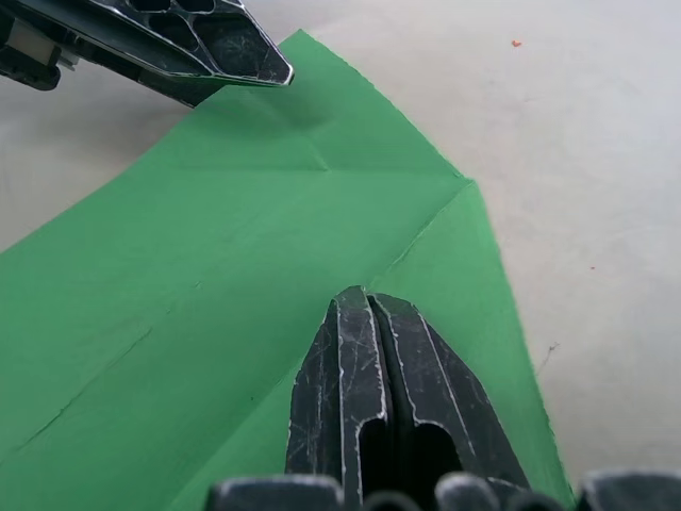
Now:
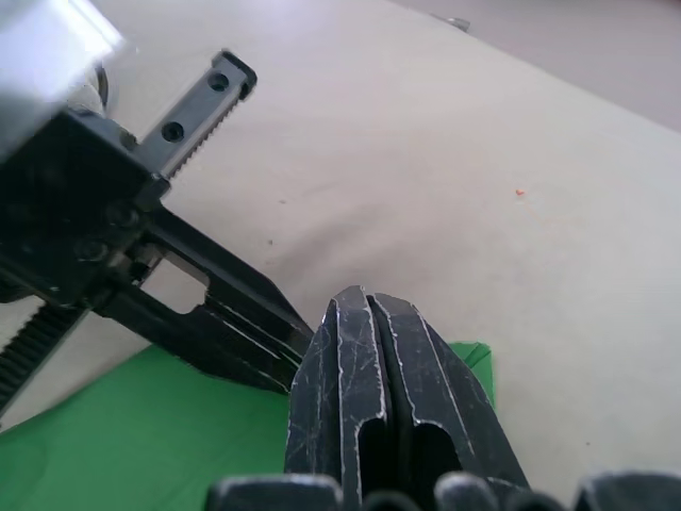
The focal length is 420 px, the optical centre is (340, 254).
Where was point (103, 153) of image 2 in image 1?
out of view
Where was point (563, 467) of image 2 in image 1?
[547, 289]
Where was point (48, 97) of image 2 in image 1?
out of view
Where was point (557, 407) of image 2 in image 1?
[541, 235]
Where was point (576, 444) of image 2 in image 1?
[561, 267]
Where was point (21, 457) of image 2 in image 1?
out of view
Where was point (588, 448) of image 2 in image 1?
[574, 270]
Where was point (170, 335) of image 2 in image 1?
moved
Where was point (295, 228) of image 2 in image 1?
hidden
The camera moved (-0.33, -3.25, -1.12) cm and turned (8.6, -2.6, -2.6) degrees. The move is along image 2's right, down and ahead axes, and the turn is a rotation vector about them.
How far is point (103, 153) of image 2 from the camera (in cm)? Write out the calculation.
Match in image 1: out of view, so can't triangulate
Estimated depth ≈ 9.3 cm
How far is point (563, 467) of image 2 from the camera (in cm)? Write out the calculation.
Match in image 1: (547, 289)
Lens distortion: small
With the camera's turn undone = (547, 289) rotated by (-8.6, 2.6, 2.6) degrees = (574, 366)
Disparity in y = 366 - 467 = -101 px
Pixels from centre = 366 - 254 = 112 px
Depth = (focal length * move down - pixels from centre * move ahead) / disparity = (420 * (-3.25) - 112 * (-1.12)) / (-101) = (-1365 - (-125.44)) / (-101) = -1239.56 / (-101) = 12.3 cm
